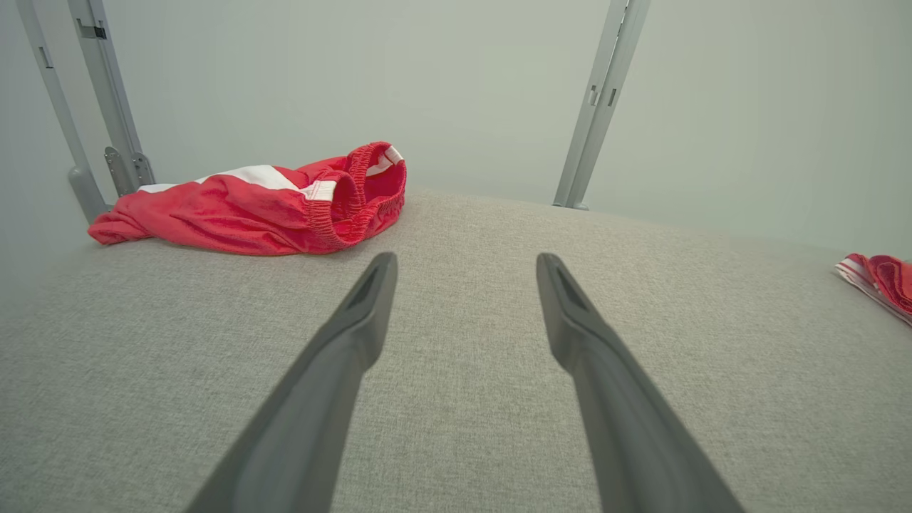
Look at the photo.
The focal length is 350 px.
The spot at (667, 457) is 5.8 inches above the tabletop.
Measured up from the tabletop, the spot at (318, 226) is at 1.4 inches.
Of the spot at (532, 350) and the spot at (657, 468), the spot at (657, 468) is higher.
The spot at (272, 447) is 5.5 inches above the tabletop.
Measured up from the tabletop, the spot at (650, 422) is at 5.8 inches.
